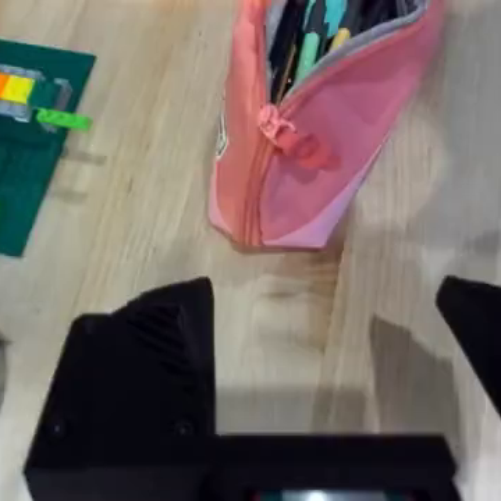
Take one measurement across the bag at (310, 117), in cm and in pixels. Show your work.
Physical size ≈ 9.4 cm
Edges: (226, 105), (390, 130)
Size in pixels = √((390 − 226)² + (130 − 105)²) = 166 px
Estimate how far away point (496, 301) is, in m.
0.179
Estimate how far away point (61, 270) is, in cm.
32.8
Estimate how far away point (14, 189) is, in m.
0.344
